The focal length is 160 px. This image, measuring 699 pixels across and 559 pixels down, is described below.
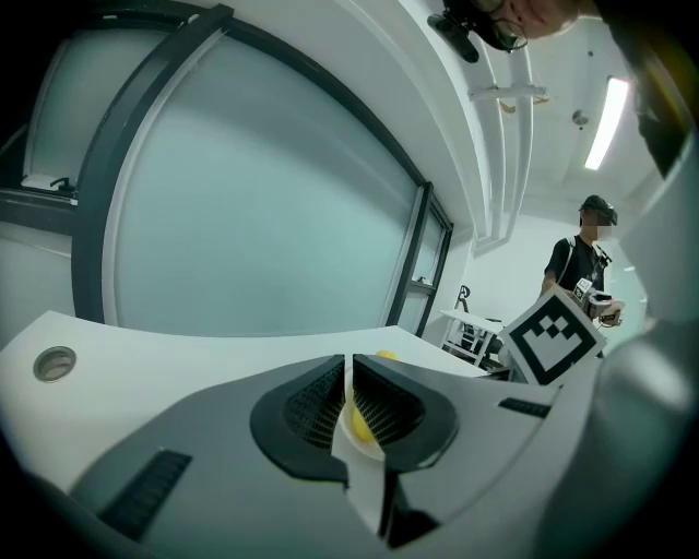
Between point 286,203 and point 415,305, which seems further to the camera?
point 415,305

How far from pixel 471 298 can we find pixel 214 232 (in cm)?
315.3

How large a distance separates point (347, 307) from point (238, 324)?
1.903 feet

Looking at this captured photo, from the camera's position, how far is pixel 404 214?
1127 mm

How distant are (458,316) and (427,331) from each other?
607 mm

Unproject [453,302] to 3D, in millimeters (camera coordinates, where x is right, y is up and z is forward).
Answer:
(1188, -287, 1683)

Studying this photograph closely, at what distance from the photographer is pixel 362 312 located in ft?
3.510

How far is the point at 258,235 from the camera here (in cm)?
53.1

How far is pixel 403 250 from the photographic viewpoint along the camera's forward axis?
1204mm

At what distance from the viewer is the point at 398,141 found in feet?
2.602

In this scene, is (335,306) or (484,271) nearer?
(335,306)

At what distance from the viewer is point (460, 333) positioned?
1.830m

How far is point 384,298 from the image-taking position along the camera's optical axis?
1226 millimetres

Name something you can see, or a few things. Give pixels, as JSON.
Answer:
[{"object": "person", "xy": [585, 257]}]

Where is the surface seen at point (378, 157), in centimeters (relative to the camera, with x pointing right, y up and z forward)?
(16.7, 69.2, 81.9)

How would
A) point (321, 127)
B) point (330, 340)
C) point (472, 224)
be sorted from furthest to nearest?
point (472, 224) > point (321, 127) > point (330, 340)

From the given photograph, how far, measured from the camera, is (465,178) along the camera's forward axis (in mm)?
1116

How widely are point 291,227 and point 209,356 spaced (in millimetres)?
528
